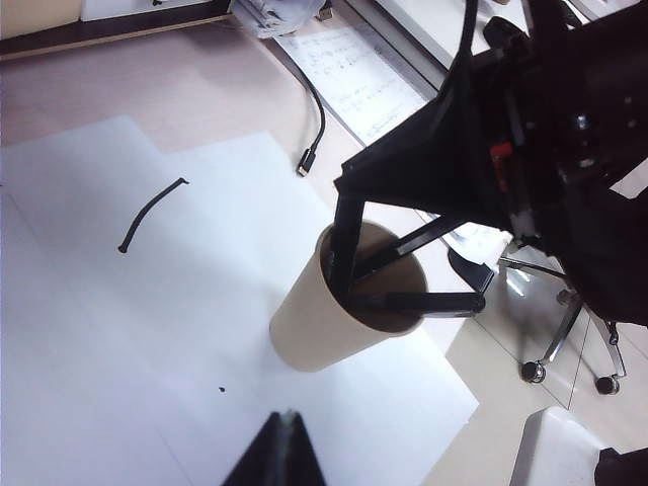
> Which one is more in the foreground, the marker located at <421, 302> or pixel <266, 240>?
The marker located at <421, 302>.
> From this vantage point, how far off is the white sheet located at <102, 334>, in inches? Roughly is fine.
Around 10 in.
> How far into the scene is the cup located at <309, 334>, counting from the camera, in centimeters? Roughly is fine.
Around 27 cm.
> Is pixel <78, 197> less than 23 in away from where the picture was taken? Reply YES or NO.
YES.
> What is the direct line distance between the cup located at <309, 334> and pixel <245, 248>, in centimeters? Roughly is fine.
Around 10 cm.
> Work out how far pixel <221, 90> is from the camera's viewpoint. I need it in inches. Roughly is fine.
Around 17 in.
